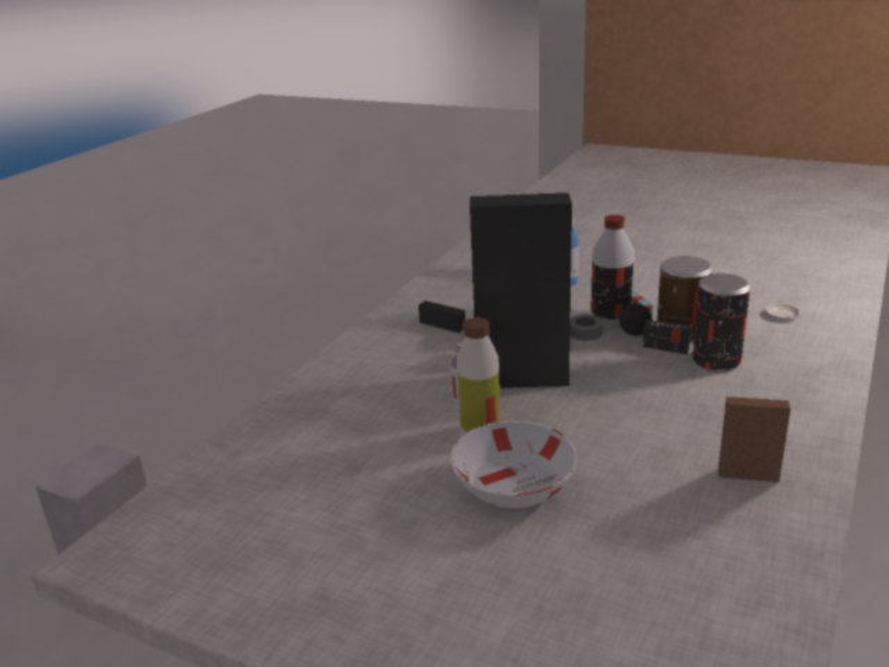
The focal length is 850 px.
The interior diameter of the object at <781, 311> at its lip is 4.6 cm.
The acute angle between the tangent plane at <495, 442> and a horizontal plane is 54 deg.
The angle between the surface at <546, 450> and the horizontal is 51 deg.
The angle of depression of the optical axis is 27 deg.
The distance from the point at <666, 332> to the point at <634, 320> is 5.3 cm.
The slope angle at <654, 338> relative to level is 90 deg.
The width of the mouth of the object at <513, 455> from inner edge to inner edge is 13.5 cm.
